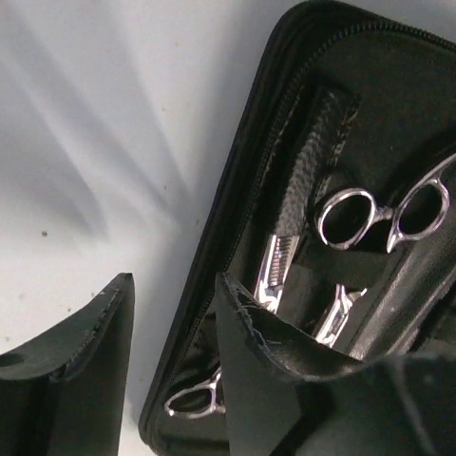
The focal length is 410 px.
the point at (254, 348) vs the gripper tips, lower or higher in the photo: Lower.
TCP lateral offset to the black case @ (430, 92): Right: 3.5 inches.
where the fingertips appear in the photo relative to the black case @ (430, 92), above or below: Below.
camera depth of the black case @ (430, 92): 5.5 inches.
